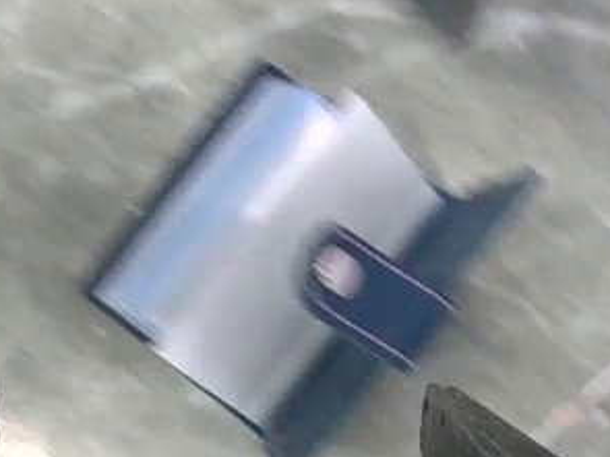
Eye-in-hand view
Can you measure the spot at pixel (131, 234) to the spot at pixel (92, 106) (cm)? Leave out the unit.
5.0
So is the spot at pixel (46, 232) further from the camera than 40 centimeters, would you say?
No.
From this vantage point, how far off is the spot at pixel (582, 166) (cm)? Leave out the unit.
31.7
How far back from the lens is the spot at pixel (27, 381) (cm)? Leave out the unit.
30.8
How far are the spot at pixel (106, 278) and the spot at pixel (27, 381) from each other (cm)? Leave out the unit.
4.6
Give the depth of the spot at pixel (110, 87) relative to the camera. Answer in cm. Leave out the unit.
32.5
Compute the depth of the spot at pixel (131, 234) in camera coordinates. Answer in cm. Leave out the unit.
31.4
